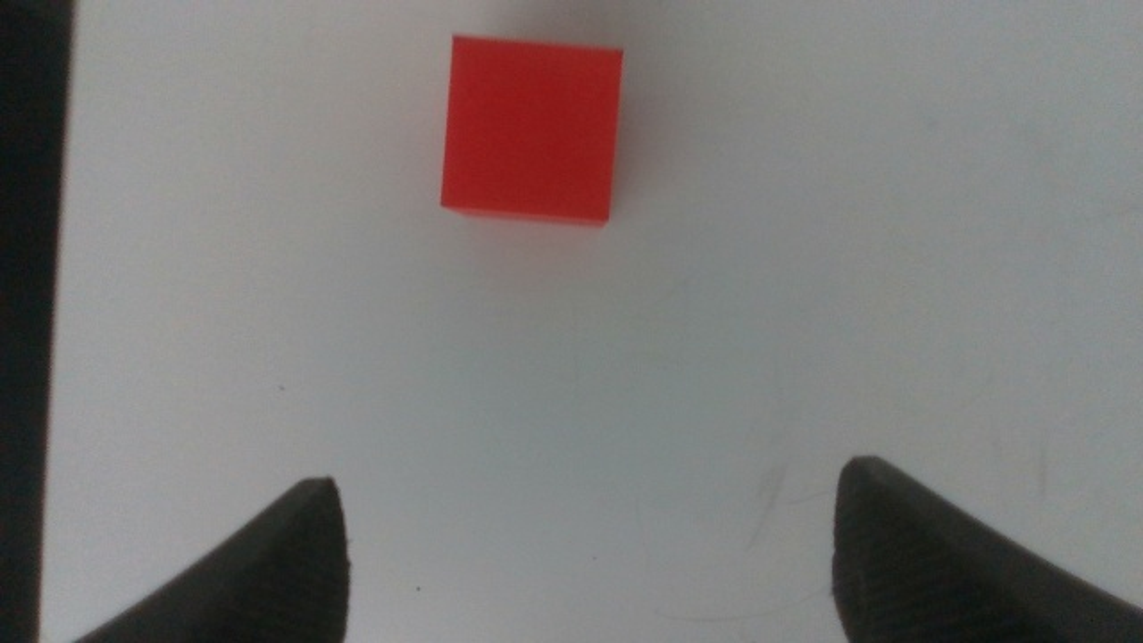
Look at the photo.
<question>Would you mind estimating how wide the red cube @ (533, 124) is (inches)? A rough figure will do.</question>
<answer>That'd be about 2 inches.</answer>
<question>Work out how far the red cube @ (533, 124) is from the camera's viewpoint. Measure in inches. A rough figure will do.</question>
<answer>Maybe 9 inches.</answer>
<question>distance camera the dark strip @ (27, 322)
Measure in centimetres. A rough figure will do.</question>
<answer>Roughly 28 centimetres from the viewpoint.</answer>
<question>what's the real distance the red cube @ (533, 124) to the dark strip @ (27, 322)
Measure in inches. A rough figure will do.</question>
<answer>Straight line: 8 inches.</answer>
